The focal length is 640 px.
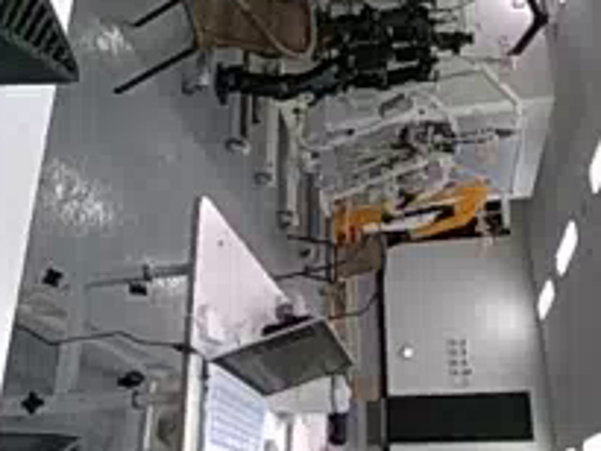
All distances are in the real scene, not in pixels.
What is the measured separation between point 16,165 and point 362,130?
483.1cm

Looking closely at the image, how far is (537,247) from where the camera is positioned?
8.444 meters

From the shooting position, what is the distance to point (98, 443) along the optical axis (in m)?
2.074

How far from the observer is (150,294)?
101.02 inches

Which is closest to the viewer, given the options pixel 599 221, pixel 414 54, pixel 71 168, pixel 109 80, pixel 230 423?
pixel 230 423

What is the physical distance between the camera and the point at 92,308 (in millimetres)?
2139

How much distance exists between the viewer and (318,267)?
17.914 feet

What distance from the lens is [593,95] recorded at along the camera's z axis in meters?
5.975

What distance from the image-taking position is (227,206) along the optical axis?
351.7cm

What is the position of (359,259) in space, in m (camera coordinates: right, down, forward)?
(0.435, 0.255, 4.725)

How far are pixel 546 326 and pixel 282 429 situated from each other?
7.637 meters

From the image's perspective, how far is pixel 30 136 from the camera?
0.632 meters

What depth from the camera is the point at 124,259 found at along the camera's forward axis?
237.6 cm

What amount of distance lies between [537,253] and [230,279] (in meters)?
7.825

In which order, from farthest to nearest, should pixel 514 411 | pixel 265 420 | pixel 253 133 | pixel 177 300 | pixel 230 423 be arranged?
pixel 514 411 > pixel 253 133 > pixel 177 300 > pixel 265 420 > pixel 230 423

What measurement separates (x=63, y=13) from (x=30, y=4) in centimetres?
61.2

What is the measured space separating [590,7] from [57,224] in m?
5.459

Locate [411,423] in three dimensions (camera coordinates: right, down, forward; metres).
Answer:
(1.546, 2.754, 8.698)

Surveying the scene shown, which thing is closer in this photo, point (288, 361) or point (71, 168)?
point (288, 361)

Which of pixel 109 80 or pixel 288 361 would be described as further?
pixel 109 80

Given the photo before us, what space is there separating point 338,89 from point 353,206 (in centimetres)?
323.1

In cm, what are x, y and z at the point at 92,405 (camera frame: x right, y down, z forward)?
(-40.4, 35.1, 122.5)

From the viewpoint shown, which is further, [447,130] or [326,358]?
[447,130]
